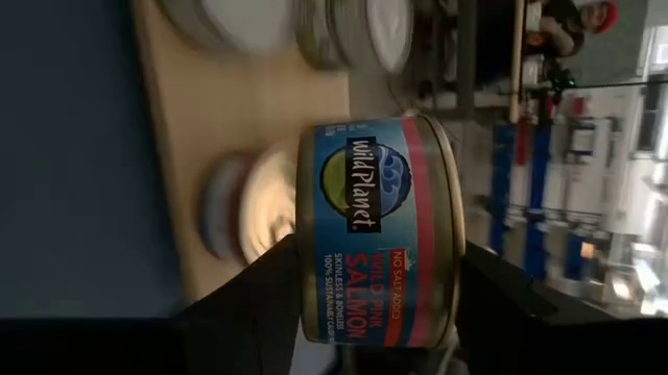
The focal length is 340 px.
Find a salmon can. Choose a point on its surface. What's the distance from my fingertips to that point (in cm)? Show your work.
Where the fingertips would meet: at (370, 247), depth ~ 10.9 cm
Salmon can: at (381, 211), depth ~ 9.0 cm
Ahead = object depth - fingertip depth = 9.0 - 10.9 = -1.9 cm
Right of the fingertips ~ 0.1 cm
Down from the fingertips ~ -1.3 cm
Total distance = sqrt(ahead**2 + right**2 + down**2) = sqrt((-1.9)**2 + 0.1**2 + (-1.3)**2) = 2.3 cm
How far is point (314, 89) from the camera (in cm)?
28.7
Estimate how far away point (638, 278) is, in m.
3.914
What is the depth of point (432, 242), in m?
0.088
